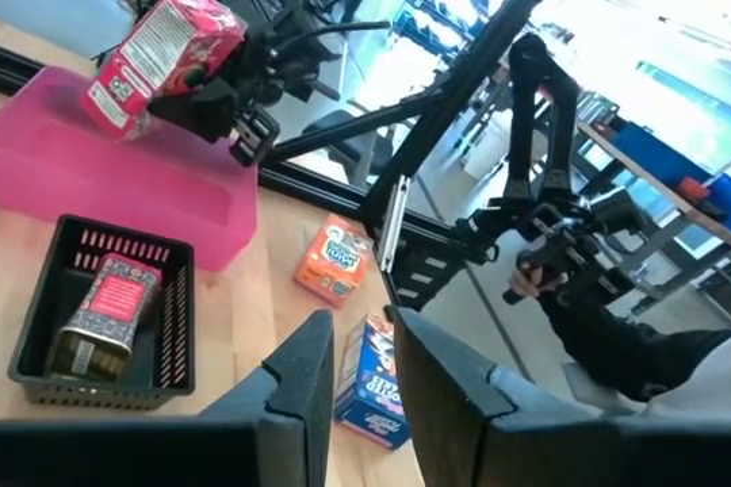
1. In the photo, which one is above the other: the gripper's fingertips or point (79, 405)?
In the photo, the gripper's fingertips are above point (79, 405).
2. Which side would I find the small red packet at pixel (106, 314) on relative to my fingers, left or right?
Left!
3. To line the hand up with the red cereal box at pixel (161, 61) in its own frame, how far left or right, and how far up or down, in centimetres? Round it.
Move 13 centimetres left and 8 centimetres up.
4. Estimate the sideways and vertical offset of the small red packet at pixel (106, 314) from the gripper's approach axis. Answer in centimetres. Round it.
It's 16 centimetres left and 9 centimetres down.
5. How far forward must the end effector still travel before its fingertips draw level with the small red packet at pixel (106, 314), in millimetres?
Estimated 164 millimetres.
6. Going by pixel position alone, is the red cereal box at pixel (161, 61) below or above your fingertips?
In the picture, the red cereal box at pixel (161, 61) is above the fingertips.
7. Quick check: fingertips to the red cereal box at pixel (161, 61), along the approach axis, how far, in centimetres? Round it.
Approximately 25 centimetres.
